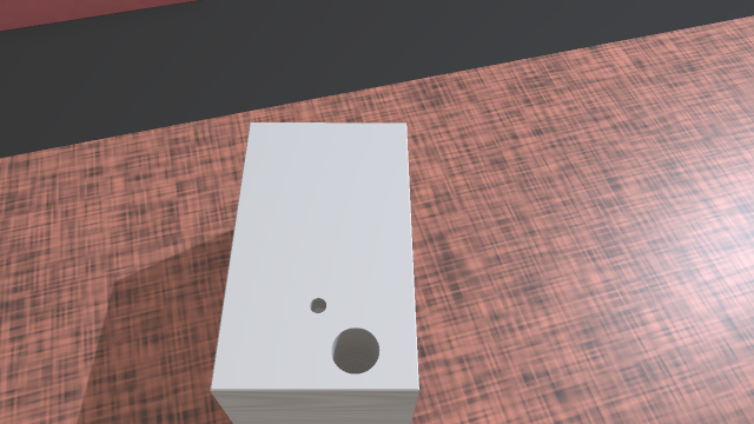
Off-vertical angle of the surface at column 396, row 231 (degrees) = 90
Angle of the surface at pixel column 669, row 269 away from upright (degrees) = 90
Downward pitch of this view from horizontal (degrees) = 56
